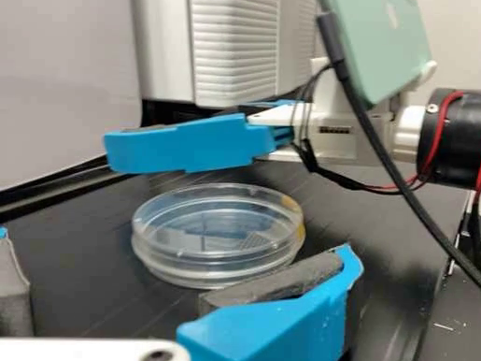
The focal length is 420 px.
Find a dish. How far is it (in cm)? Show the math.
Position in the image: (220, 231)
Edges: (132, 236), (304, 236)
Span in pixels = 304 - 132 = 172 px
Physical span ≈ 8.7 cm
Depth = focal length × physical span / span in pixels = 420 × 8.7 / 172 = 21.2 cm
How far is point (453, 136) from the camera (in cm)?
21.5
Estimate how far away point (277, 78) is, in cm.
52.2
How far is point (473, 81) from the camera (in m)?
0.62
